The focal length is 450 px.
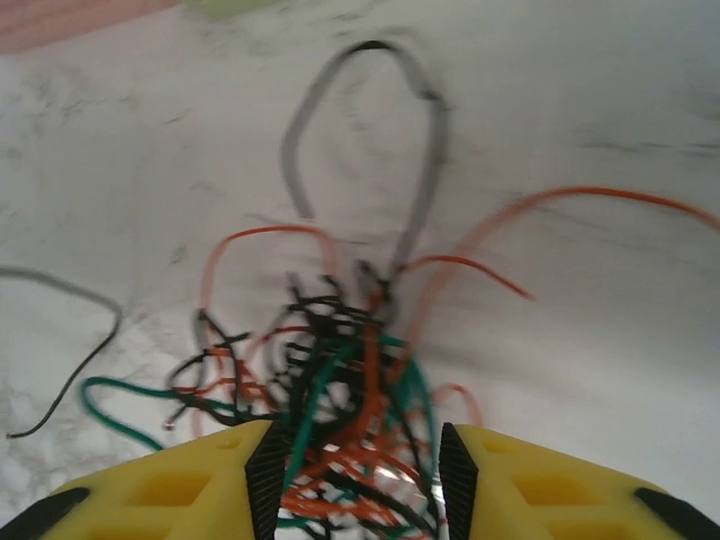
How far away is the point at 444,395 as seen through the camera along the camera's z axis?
16.1 cm

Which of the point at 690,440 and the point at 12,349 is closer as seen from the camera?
the point at 690,440

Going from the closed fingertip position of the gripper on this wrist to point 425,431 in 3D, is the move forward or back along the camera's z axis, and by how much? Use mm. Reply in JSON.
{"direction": "forward", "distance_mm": 67}

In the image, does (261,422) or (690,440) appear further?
(690,440)

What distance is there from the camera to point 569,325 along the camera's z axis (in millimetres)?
141

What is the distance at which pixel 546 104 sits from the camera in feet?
0.473

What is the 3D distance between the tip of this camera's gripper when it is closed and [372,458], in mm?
63

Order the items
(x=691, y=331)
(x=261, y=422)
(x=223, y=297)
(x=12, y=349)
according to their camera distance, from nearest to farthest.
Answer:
(x=261, y=422)
(x=691, y=331)
(x=223, y=297)
(x=12, y=349)

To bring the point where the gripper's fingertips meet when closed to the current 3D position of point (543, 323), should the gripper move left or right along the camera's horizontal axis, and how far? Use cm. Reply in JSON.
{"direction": "right", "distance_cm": 6.0}

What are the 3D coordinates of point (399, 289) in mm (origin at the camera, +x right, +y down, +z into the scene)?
(15, 6, 169)

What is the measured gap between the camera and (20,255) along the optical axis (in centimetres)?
31.0

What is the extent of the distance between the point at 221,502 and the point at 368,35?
172 mm

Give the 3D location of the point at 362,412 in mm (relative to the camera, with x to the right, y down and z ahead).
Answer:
(1, 48, 152)

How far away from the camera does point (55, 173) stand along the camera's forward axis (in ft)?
0.942

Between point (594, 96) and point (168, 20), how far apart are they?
21.5cm

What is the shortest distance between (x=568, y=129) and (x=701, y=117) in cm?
3.4

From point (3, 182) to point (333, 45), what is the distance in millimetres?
286

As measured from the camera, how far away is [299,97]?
19.2cm

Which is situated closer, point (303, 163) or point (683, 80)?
point (683, 80)

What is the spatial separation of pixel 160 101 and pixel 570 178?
209 millimetres

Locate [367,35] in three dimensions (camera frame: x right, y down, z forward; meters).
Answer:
(0.003, -0.095, 0.176)

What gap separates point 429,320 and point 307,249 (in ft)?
0.201

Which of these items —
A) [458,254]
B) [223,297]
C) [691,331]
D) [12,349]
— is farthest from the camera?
[12,349]

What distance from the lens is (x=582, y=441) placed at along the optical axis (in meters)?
0.139

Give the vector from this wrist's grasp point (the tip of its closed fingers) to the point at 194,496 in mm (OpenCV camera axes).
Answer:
(-27, 1, -22)

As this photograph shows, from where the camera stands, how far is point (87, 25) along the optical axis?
0.832 ft

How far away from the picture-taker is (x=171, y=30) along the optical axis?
23.2cm
